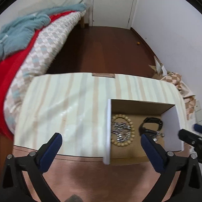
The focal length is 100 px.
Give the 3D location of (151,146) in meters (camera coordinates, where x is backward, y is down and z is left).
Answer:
(-0.079, 0.046, -0.052)

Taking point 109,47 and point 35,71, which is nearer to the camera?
point 35,71

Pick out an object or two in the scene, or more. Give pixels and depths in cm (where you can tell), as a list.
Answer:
- silver necklace (158, 135)
- bed (28, 48): 31.4 cm
- open cardboard box (108, 124): 15.3 cm
- black strap bracelet (151, 122)
- silver chain (120, 131)
- wooden bead bracelet (129, 121)

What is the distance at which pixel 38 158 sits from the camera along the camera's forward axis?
5.7 centimetres

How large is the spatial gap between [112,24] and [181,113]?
216.1cm

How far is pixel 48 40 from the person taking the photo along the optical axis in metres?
0.387

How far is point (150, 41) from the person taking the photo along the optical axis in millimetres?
1094

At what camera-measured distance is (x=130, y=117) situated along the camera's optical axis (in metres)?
0.232

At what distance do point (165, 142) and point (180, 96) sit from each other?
8.18 inches

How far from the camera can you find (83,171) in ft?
0.543

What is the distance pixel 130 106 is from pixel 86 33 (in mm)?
1717

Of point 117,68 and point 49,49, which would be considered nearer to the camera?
point 49,49

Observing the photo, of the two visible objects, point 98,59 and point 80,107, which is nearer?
point 80,107

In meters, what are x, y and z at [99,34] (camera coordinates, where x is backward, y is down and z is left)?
(-1.365, -1.169, 0.020)

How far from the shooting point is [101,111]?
0.236 metres

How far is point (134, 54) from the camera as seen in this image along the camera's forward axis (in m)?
1.115

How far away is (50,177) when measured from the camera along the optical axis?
14.5cm

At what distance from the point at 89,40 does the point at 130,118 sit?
139.9cm
